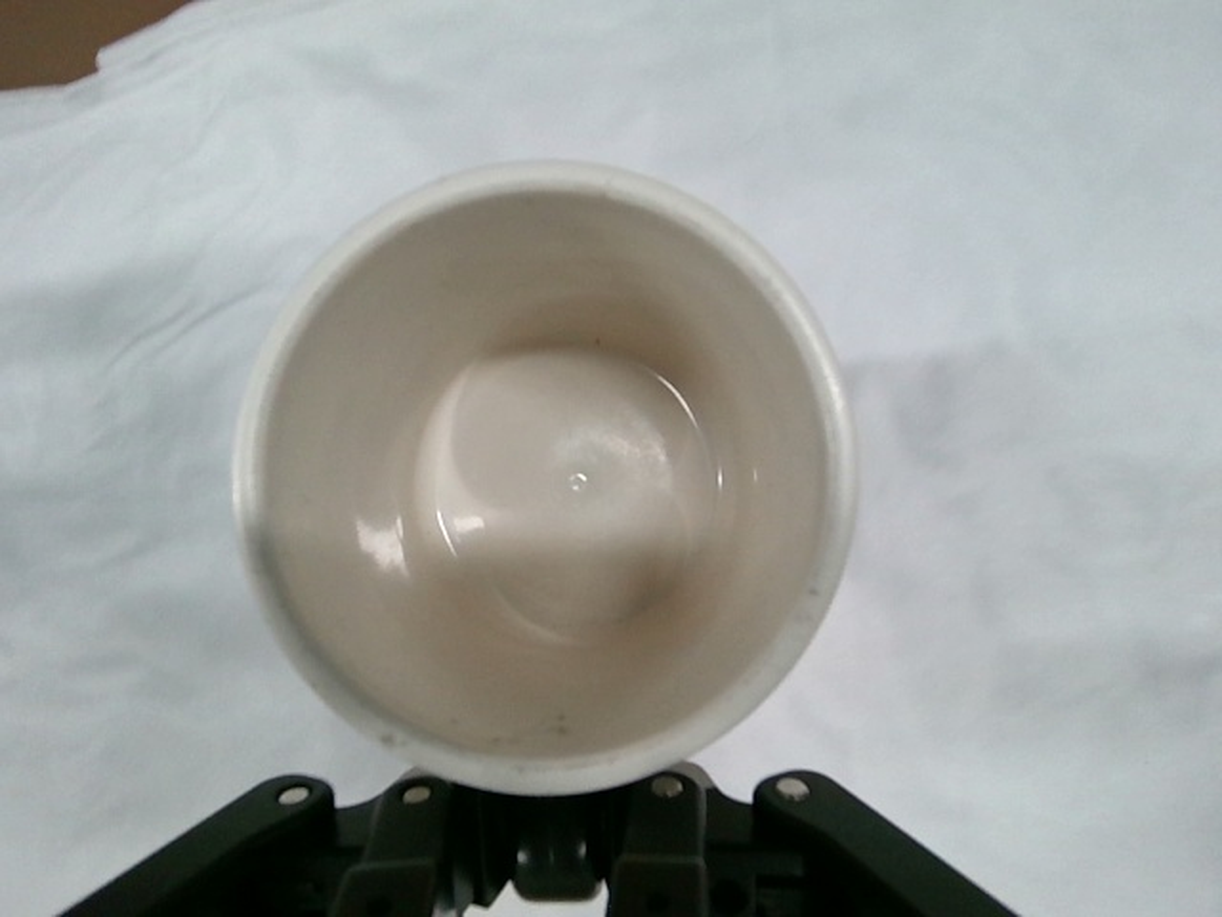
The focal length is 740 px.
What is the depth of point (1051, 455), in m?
0.257
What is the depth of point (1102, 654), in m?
0.250
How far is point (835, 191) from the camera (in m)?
0.272
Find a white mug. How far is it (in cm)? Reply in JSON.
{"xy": [545, 491], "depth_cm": 18.4}
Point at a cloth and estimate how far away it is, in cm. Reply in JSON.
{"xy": [982, 182], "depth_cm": 26.3}
